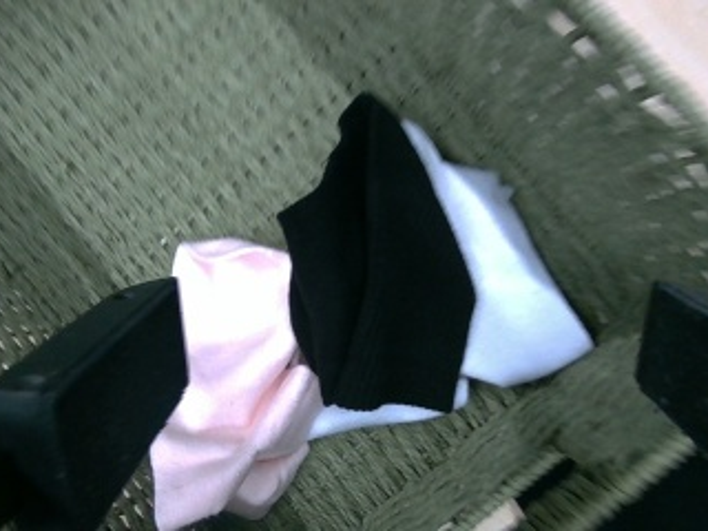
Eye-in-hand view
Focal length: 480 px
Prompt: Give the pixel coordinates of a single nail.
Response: Can't see any single nail.

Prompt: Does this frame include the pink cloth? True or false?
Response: True.

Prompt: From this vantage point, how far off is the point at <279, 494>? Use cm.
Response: 24.1 cm.

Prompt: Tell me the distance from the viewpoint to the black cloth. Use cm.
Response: 18.8 cm.

